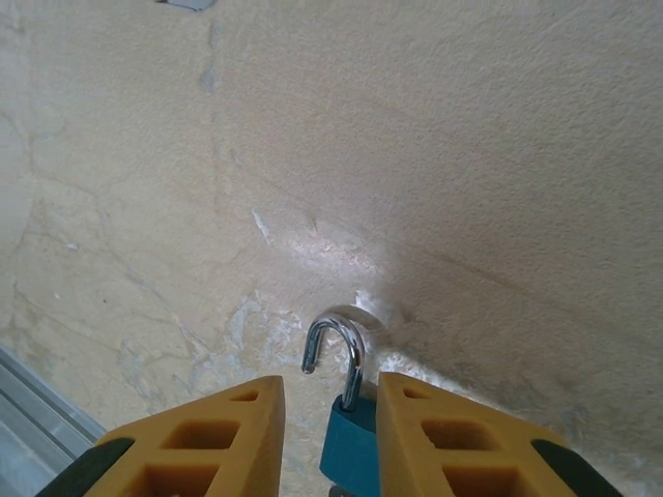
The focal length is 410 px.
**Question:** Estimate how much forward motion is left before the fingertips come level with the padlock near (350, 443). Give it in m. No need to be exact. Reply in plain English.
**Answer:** The padlock near (350, 443) lies ahead of the gripper tips, along the gripper axis, by 0.01 meters.

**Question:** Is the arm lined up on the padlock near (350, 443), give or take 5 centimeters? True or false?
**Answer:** true

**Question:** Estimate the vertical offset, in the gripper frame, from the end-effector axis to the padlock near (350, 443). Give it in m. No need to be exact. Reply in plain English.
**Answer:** In gripper coordinates, the vertical correction needed to align with the padlock near (350, 443) is 0.03 meters down.

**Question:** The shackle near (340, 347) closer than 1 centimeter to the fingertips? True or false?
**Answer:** false

